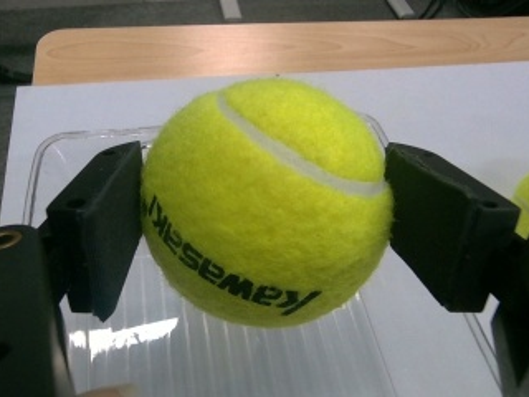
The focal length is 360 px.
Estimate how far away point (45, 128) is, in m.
0.25
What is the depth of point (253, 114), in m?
0.09
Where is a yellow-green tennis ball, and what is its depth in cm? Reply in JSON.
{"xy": [266, 200], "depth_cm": 8.1}
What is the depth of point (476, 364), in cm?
19.8
